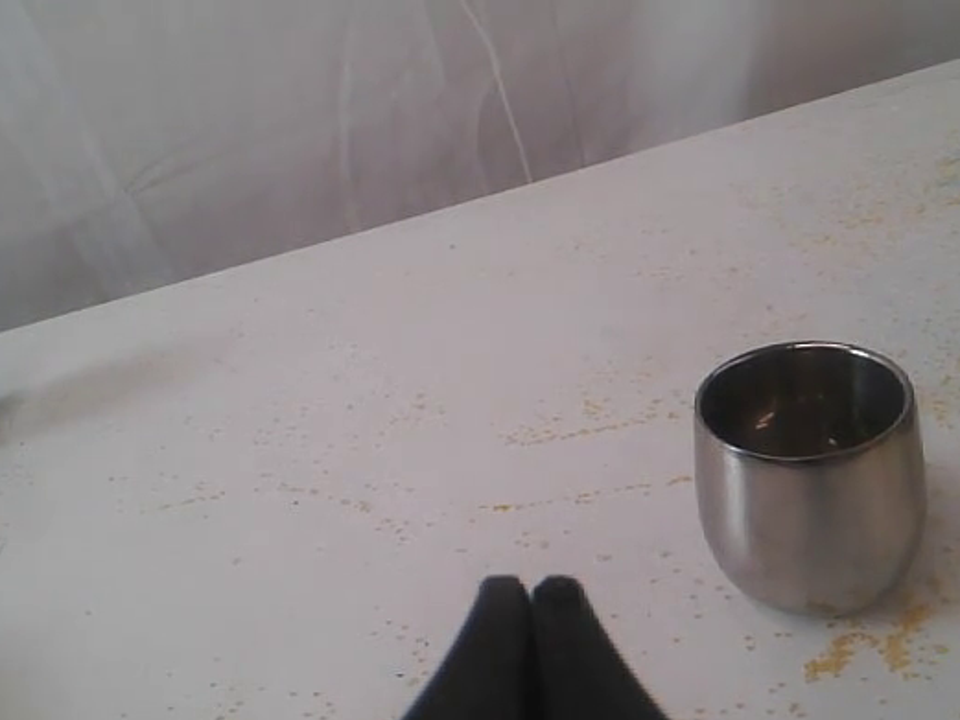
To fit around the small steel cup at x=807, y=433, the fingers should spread 7.0 centimetres.
